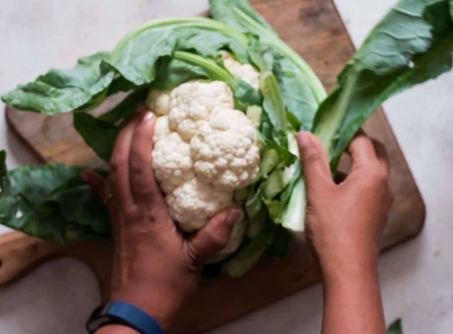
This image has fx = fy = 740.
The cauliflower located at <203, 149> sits 23.5 inches from the camera.
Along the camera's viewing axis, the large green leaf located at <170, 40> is 24.1 inches out.
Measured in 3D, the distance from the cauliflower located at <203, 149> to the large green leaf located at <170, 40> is 3.8 inches.
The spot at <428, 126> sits 30.7 inches from the camera.
